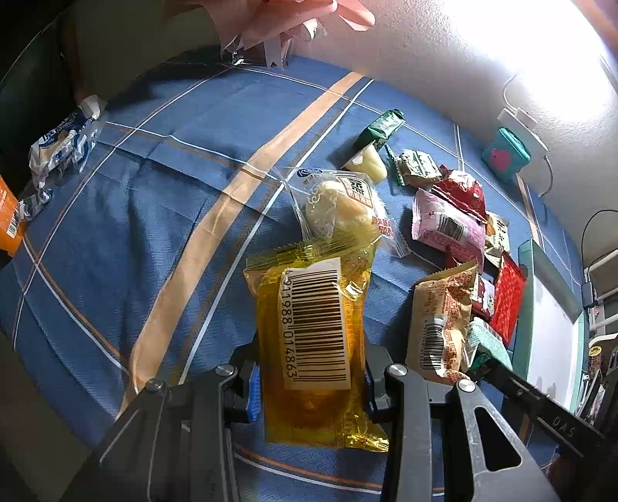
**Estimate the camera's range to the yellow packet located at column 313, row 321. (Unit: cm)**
roughly 8.8 cm

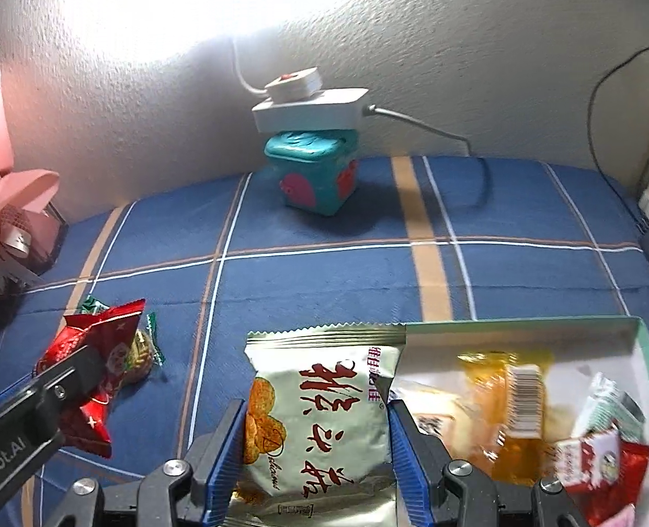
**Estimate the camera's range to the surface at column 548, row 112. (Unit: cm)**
roughly 33.3 cm

